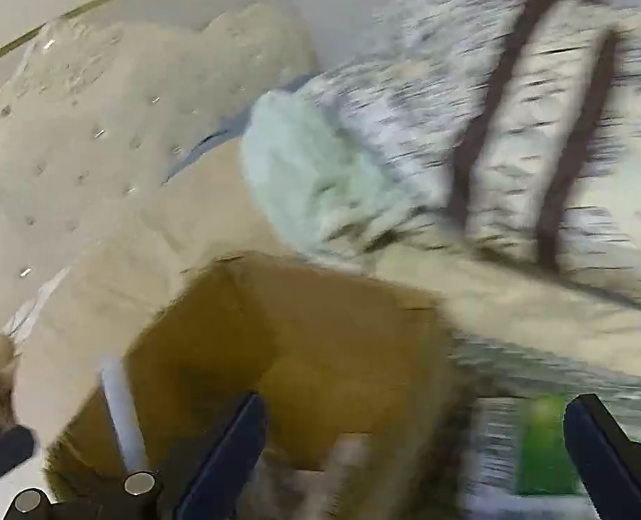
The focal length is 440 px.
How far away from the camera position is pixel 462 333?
1.430ft

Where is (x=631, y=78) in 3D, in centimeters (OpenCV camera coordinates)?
(28.2, -18.0, 31.1)

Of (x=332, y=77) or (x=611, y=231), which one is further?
(x=332, y=77)

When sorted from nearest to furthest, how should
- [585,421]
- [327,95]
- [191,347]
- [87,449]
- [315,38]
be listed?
[585,421] < [87,449] < [191,347] < [327,95] < [315,38]

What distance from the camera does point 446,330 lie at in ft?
0.96

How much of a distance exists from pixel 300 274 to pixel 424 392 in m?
0.15

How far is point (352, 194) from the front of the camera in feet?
1.84

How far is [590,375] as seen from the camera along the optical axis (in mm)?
333

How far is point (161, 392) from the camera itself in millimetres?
365

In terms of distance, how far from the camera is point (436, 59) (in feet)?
1.61

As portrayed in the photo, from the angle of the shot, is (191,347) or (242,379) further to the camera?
(242,379)

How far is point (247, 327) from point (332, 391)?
107 mm

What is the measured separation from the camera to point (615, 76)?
12.43 inches

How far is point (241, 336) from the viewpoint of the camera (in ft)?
1.45

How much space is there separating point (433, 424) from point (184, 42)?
1.27 m

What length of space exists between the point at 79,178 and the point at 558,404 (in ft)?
3.73

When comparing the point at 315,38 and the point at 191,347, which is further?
the point at 315,38

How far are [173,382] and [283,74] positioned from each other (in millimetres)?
1254

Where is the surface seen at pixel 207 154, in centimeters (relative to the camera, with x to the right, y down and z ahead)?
(-20.3, -18.3, 73.8)

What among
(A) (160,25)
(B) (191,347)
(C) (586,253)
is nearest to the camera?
(C) (586,253)

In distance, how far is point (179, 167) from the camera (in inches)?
46.76

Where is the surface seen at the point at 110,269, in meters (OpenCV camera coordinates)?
(-0.288, 0.010, 0.549)

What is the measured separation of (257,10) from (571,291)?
53.66 inches
